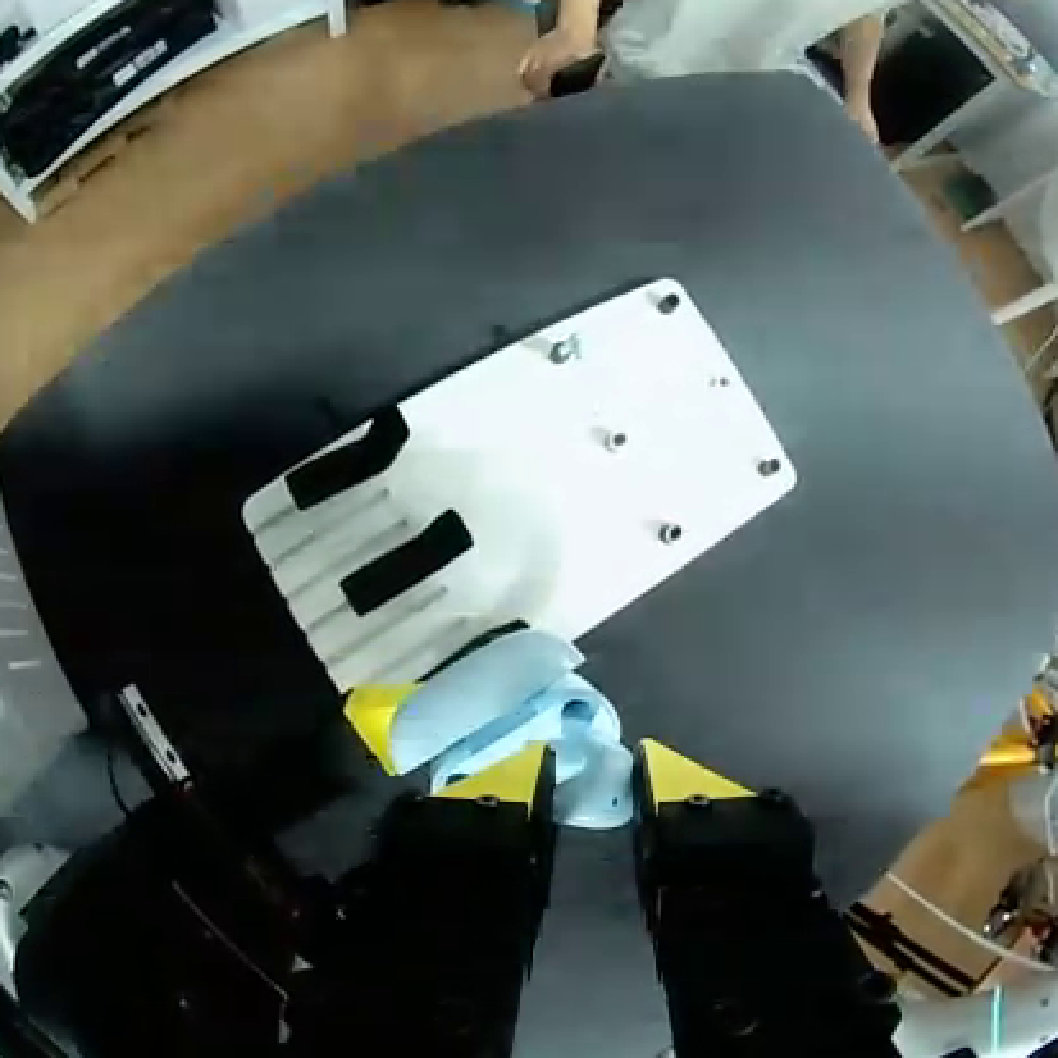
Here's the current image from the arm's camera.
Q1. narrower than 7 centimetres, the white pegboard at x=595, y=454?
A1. no

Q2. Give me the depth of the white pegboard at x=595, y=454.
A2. Estimated at 11.8 inches.

